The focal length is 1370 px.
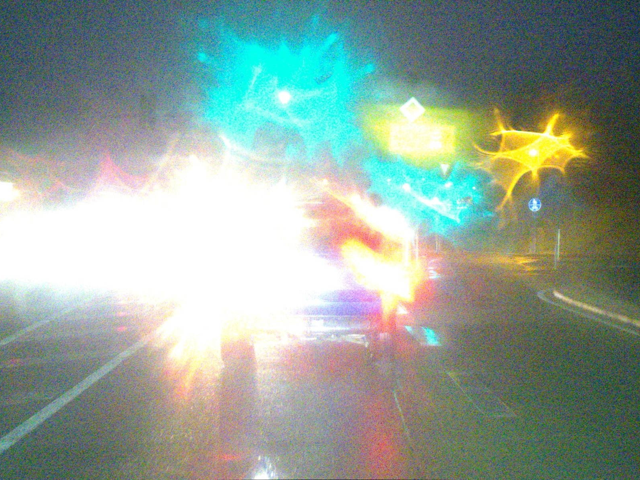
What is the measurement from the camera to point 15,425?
9.83 m

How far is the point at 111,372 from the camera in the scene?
13.4 m

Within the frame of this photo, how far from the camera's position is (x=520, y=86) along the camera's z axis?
4324 centimetres

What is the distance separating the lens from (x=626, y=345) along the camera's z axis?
17.0 m

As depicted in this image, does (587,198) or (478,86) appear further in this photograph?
(587,198)

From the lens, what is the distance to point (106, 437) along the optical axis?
9.55 metres

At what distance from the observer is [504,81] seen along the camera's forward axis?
43402 mm

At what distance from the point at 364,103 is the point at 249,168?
31.0m

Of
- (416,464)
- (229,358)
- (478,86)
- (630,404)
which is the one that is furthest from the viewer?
(478,86)

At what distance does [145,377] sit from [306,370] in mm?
1528

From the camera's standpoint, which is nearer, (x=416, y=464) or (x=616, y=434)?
(x=416, y=464)

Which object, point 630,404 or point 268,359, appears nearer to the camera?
point 630,404

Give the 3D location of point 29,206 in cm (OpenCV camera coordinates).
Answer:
(-1414, -164, 6667)

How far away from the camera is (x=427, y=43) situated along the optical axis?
1712 inches

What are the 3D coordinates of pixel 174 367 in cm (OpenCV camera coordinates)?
(-140, 121, 1313)

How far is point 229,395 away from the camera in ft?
41.8

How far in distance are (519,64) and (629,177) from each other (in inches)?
1285

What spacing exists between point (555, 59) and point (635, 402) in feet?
106

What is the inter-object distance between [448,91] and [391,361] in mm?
31366

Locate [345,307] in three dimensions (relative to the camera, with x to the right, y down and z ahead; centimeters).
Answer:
(24, 64, 1300)

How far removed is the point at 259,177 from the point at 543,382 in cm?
332

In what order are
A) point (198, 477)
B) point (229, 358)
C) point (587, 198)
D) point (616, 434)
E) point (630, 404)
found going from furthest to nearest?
1. point (587, 198)
2. point (229, 358)
3. point (630, 404)
4. point (616, 434)
5. point (198, 477)

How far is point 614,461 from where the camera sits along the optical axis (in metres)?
8.78
